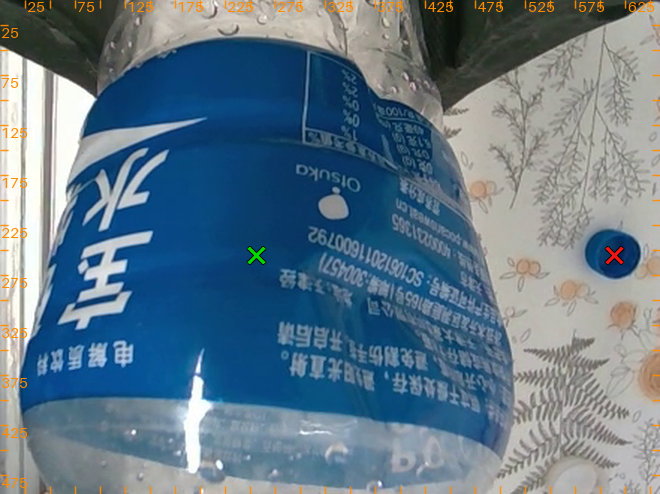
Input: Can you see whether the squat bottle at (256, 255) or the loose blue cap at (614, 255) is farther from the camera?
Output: loose blue cap
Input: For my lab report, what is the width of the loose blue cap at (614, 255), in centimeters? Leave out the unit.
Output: 3.4
